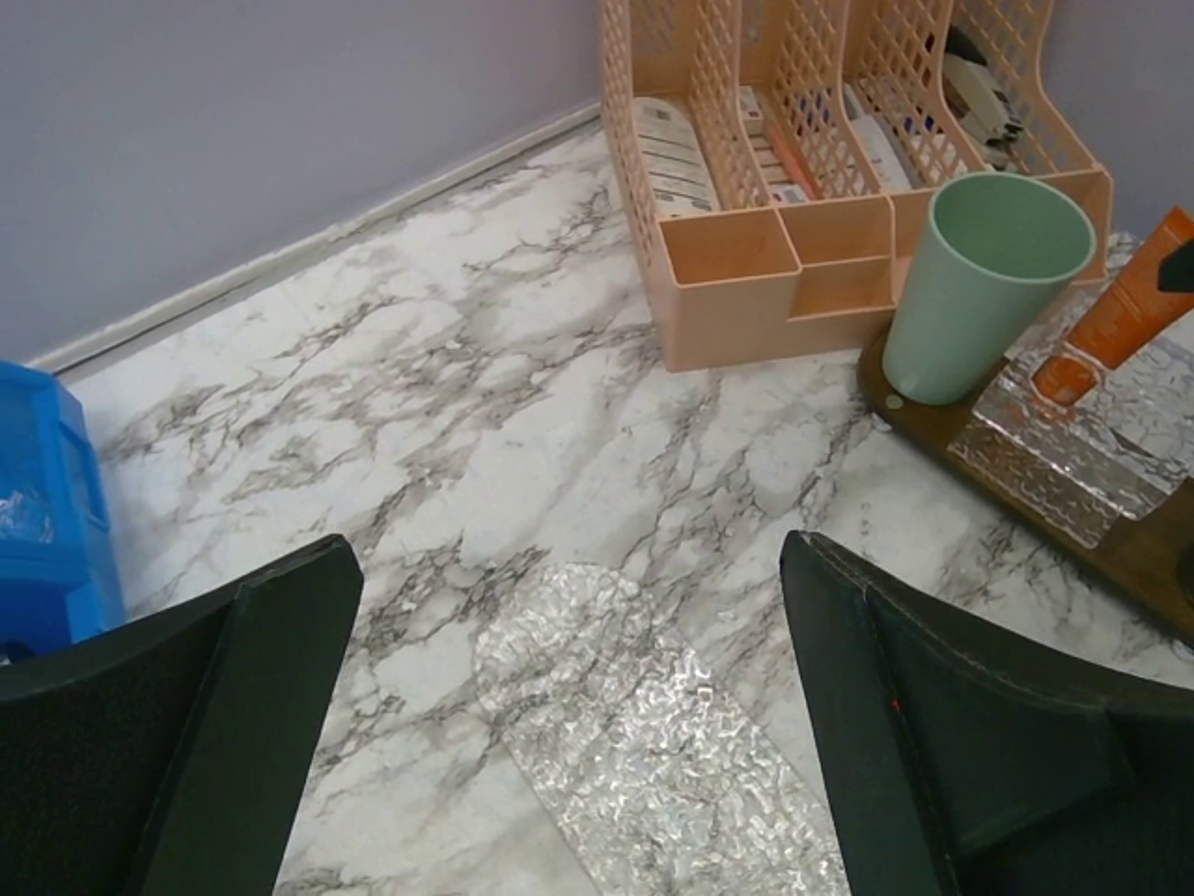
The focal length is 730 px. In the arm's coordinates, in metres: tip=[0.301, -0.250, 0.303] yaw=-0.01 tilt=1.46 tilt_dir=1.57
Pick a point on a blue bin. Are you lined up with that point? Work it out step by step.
Blue bin: at (60, 583)
Spot straight below the gripper: (594, 792)
Error right in the image ≈ -0.282 m
Error up in the image ≈ 0.092 m
Image right, in the arm's axes = (cos(yaw), sin(yaw)) = (cos(-0.01), sin(-0.01)) = (1.000, -0.010)
Image up, in the arm's axes = (-sin(yaw), cos(yaw)) = (0.010, 1.000)
Move = error right × image right + error up × image up = -0.282 × (1.000, -0.010) + 0.092 × (0.010, 1.000) = (-0.281, 0.095) m
Goal = tip + move = (0.301, -0.250) + (-0.281, 0.095) = (0.020, -0.155) m
Distance to move = √((-0.281)² + 0.095²) = 0.297 m
Lined up (within 0.02 m)? 0.297 ≥ 0.02, so no
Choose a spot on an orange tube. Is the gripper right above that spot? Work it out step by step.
Orange tube: at (1129, 316)
Spot straight below the gripper: (594, 792)
Error right in the image ≈ 0.286 m
Error up in the image ≈ 0.207 m
Image right, in the arm's axes = (cos(yaw), sin(yaw)) = (cos(-0.01), sin(-0.01)) = (1.000, -0.010)
Image up, in the arm's axes = (-sin(yaw), cos(yaw)) = (0.010, 1.000)
Move = error right × image right + error up × image up = 0.286 × (1.000, -0.010) + 0.207 × (0.010, 1.000) = (0.288, 0.204) m
Goal = tip + move = (0.301, -0.250) + (0.288, 0.204) = (0.589, -0.046) m
Distance to move = √(0.288² + 0.204²) = 0.353 m
Lined up (within 0.02 m)? 0.353 ≥ 0.02, so no
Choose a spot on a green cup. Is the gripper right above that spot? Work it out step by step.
Green cup: at (1004, 243)
Spot straight below the gripper: (594, 792)
Error right in the image ≈ 0.249 m
Error up in the image ≈ 0.283 m
Image right, in the arm's axes = (cos(yaw), sin(yaw)) = (cos(-0.01), sin(-0.01)) = (1.000, -0.010)
Image up, in the arm's axes = (-sin(yaw), cos(yaw)) = (0.010, 1.000)
Move = error right × image right + error up × image up = 0.249 × (1.000, -0.010) + 0.283 × (0.010, 1.000) = (0.252, 0.281) m
Goal = tip + move = (0.301, -0.250) + (0.252, 0.281) = (0.553, 0.031) m
Distance to move = √(0.252² + 0.281²) = 0.377 m
Lined up (within 0.02 m)? 0.377 ≥ 0.02, so no
